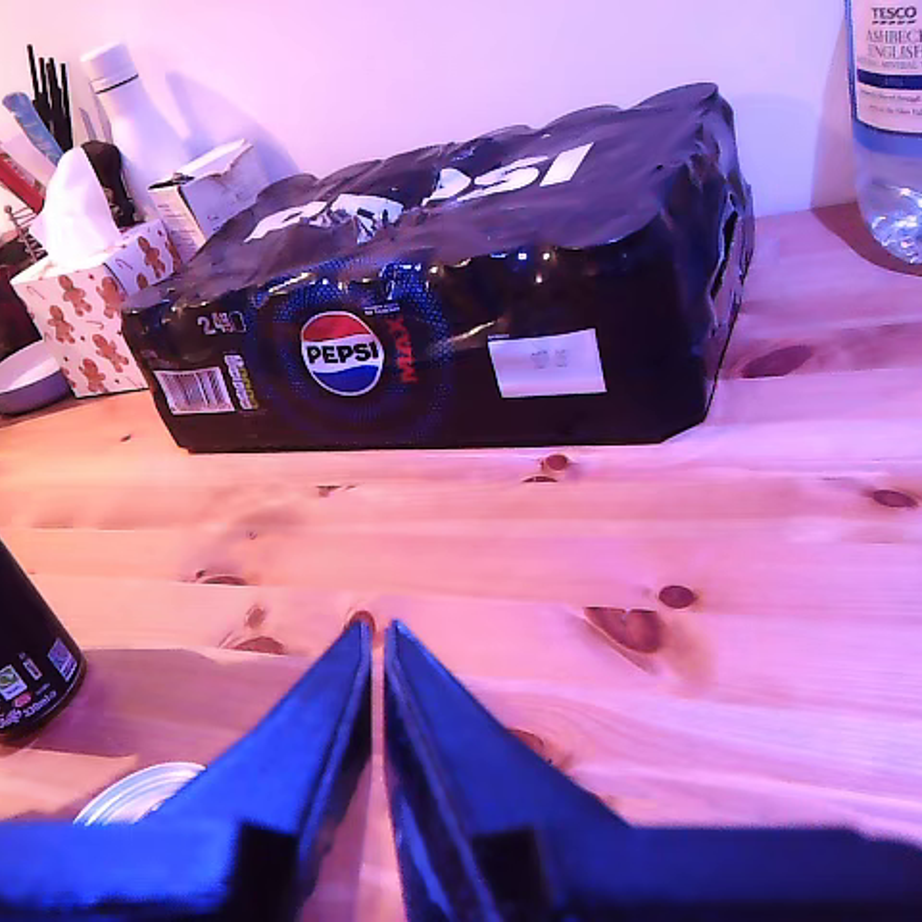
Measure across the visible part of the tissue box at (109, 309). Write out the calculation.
True span ~ 12.6 cm
Edge pixels: (90, 257), (139, 388)
Apparent span = sqrt((139 - 90)**2 + (388 - 257)**2) = 140 px
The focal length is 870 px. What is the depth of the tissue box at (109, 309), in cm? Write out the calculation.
Depth = focal length * true span / apparent span = 870 * 12.6 / 140 = 78.3 cm
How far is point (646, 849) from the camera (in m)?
0.055
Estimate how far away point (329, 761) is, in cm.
8.8
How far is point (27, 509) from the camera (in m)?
0.685
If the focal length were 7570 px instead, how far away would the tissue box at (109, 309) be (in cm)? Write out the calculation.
Depth = focal length * true span / apparent span = 7570 * 12.6 / 140 = 681.3 cm
